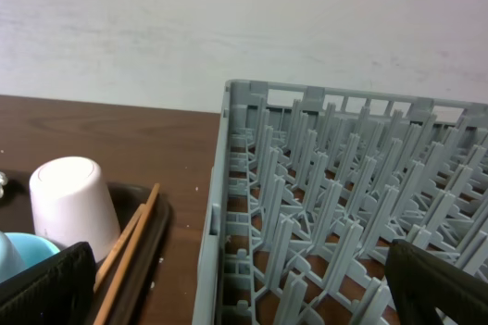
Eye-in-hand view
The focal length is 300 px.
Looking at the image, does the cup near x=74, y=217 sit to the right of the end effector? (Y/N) N.
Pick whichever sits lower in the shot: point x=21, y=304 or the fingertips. Point x=21, y=304.
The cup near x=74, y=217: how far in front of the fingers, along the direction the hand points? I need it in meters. 0.135 m.
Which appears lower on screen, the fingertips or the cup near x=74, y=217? The fingertips.
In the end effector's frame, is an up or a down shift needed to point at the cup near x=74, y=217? Down.
